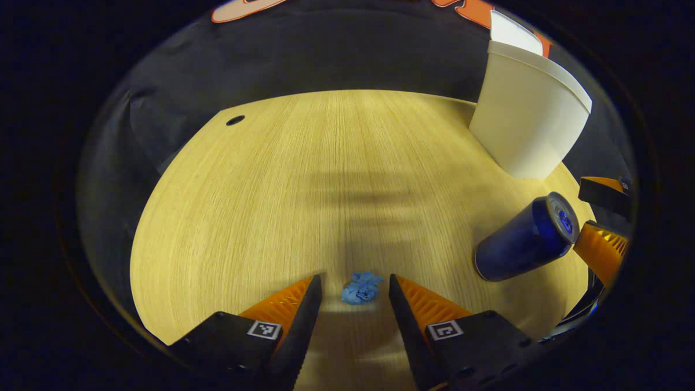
measured depth of the spot at (446, 210):
18.0 centimeters
farther object (the spot at (262, 147) | the spot at (262, 268)):
the spot at (262, 147)
the spot at (276, 278) z distance from camera:
14.2 centimeters
